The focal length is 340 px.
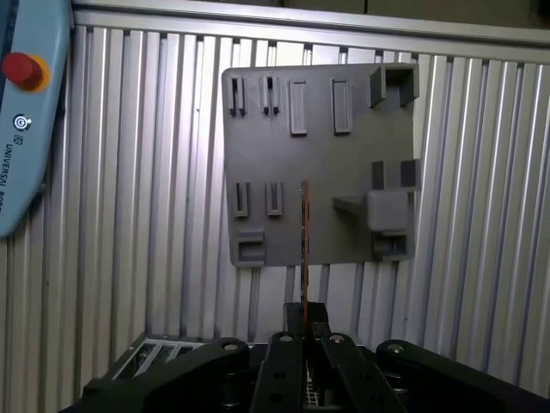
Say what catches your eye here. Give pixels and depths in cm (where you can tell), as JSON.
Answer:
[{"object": "pendant", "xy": [27, 128], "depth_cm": 33.7}, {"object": "ram", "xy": [304, 231]}, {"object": "red button", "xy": [21, 69], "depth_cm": 31.4}, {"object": "plate", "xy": [318, 113], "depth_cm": 36.5}]

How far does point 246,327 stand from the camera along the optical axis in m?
0.39

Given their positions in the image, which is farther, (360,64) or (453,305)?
(453,305)

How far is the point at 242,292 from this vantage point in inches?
15.11

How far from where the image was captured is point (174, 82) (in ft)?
1.21

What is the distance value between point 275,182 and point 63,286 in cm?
26.9

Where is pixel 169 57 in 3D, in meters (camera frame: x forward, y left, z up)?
(0.366, 0.115, 0.166)

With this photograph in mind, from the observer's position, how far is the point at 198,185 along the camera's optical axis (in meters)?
0.38

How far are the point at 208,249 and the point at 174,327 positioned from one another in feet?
0.32

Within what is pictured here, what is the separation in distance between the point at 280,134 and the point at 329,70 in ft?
0.28

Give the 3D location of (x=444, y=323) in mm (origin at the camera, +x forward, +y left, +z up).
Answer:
(390, -196, -130)

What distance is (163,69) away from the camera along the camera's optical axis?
369 mm

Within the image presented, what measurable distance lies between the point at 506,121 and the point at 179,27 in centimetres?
37.6

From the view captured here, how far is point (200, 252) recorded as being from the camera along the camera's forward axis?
38.0 cm

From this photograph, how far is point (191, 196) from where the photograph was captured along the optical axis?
1.234 ft

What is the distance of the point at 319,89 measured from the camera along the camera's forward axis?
0.36m
